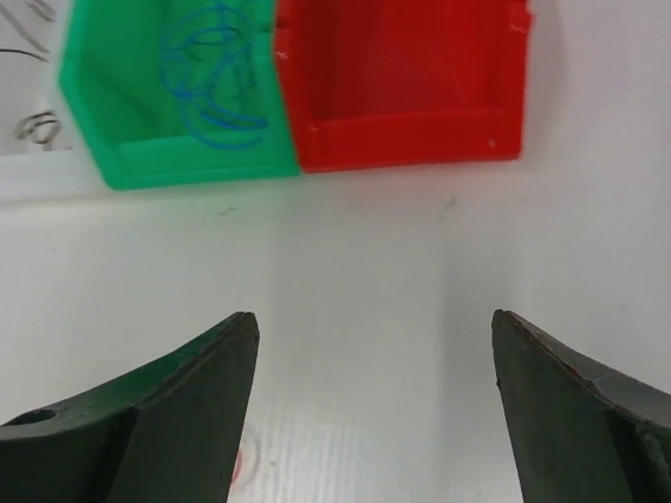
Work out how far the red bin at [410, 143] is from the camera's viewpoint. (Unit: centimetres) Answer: 26.9 cm
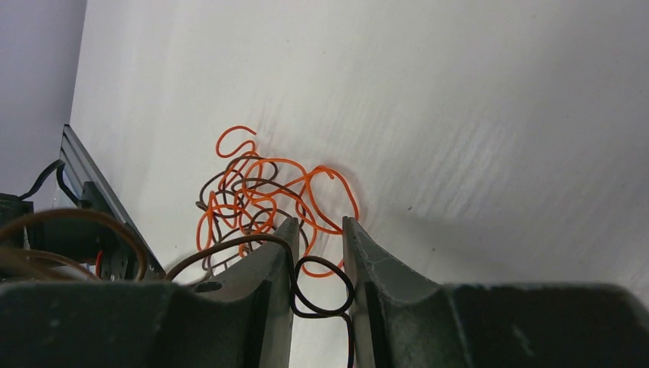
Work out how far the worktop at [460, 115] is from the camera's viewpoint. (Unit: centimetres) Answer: 13.5 cm
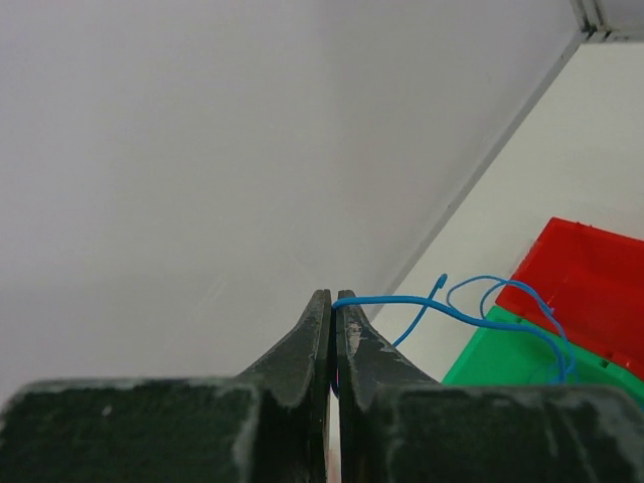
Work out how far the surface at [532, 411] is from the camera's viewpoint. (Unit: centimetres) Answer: 3.1 cm
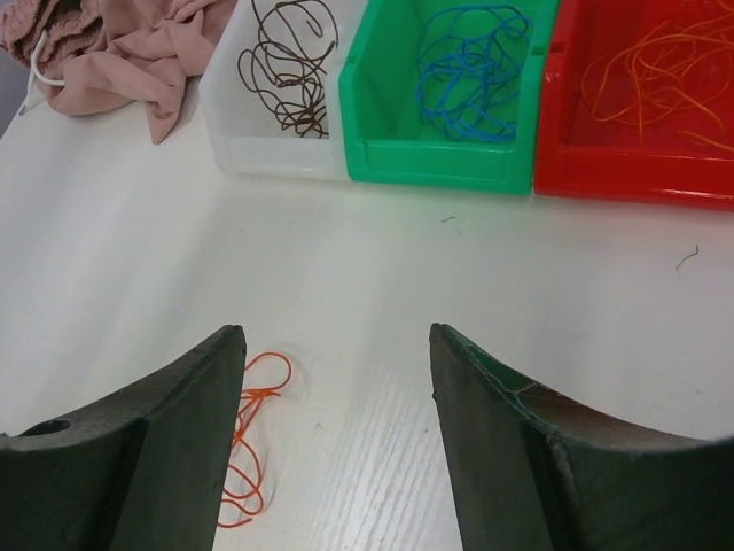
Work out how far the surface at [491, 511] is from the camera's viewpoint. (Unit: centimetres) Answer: 9.0 cm
